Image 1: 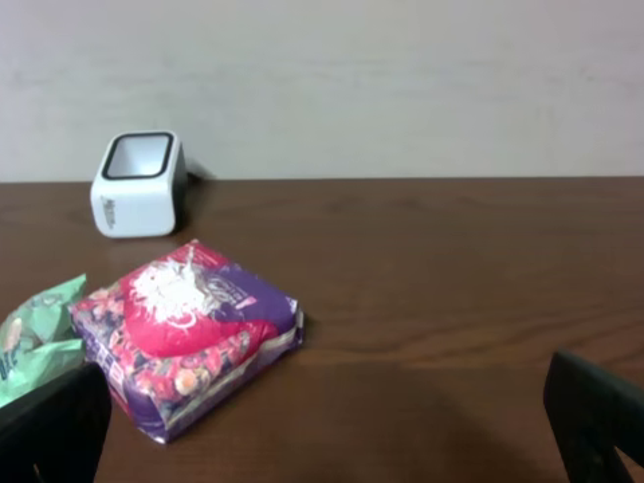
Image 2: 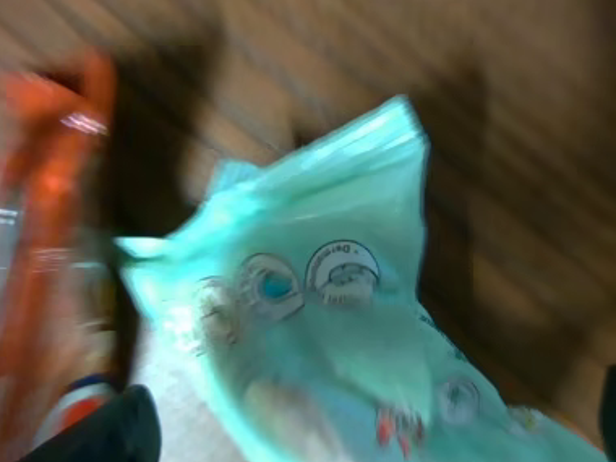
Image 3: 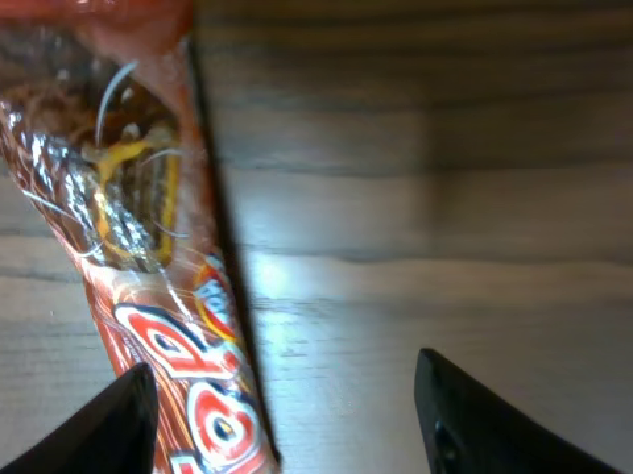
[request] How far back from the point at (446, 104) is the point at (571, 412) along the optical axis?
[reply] 5.7 centimetres
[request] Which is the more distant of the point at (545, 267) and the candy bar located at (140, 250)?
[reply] the point at (545, 267)
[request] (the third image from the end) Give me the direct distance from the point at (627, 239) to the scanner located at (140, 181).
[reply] 51.4 centimetres
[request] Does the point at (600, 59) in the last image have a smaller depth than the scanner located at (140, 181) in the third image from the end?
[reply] yes
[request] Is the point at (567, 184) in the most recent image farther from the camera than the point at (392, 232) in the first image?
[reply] no
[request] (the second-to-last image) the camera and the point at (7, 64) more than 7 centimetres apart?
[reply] yes
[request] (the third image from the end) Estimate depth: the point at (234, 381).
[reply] 28.1 centimetres
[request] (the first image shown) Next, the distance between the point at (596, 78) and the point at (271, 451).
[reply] 53.8 centimetres
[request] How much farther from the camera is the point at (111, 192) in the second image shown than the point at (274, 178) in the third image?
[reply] 4.4 centimetres
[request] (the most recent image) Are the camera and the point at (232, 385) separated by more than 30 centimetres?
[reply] no
